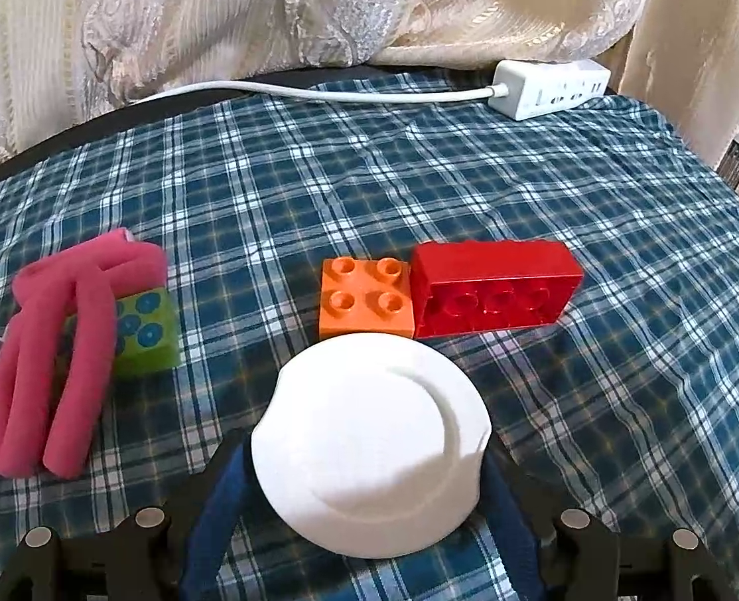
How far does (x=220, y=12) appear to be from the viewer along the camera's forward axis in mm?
227

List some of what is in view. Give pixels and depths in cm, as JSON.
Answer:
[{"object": "green brick", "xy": [146, 340], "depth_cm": 12.6}, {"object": "red brick", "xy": [495, 287], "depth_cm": 13.7}, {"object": "plaid-covered counter", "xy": [592, 198], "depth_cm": 22.8}, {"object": "orange brick", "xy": [365, 297], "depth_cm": 13.8}, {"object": "power strip", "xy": [551, 87], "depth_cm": 28.6}, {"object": "white dish", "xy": [369, 449], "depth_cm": 10.4}]

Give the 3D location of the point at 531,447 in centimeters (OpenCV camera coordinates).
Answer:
(5.6, 4.9, 12.5)

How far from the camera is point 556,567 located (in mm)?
61

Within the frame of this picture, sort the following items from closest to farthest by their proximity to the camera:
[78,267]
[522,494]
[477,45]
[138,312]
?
[522,494] → [78,267] → [138,312] → [477,45]

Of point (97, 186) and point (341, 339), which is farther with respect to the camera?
point (97, 186)

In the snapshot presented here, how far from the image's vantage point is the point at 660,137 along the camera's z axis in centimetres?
33.3

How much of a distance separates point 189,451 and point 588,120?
0.400 m

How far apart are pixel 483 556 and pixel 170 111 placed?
0.337 metres

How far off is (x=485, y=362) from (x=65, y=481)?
16.0 cm

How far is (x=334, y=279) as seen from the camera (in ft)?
0.466

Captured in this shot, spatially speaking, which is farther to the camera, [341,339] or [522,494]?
[341,339]

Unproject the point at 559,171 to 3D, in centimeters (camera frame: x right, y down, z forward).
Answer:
(12.7, -8.8, 24.3)

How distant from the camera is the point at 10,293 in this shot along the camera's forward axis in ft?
0.493

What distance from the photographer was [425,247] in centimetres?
13.9

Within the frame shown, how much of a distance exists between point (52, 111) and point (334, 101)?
0.236 m

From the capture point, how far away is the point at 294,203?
0.197m

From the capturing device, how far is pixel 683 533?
5.8 cm
